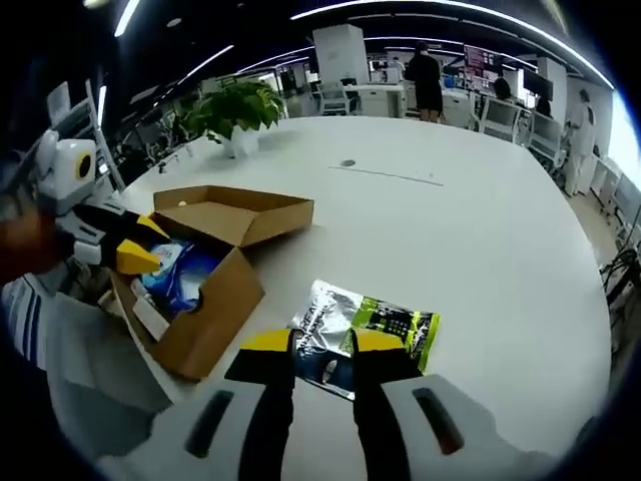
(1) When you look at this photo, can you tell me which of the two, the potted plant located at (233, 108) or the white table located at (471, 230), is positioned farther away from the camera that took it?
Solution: That would be the potted plant.
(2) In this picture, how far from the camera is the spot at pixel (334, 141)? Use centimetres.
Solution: Its depth is about 67.3 cm.
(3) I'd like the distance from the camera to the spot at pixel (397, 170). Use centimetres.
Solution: The spot at pixel (397, 170) sits about 45.8 cm away.
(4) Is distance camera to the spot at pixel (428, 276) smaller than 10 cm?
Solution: nope
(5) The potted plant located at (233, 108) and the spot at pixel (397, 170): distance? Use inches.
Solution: Best guess: 22.1 in.
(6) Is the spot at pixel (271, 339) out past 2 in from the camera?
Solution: yep
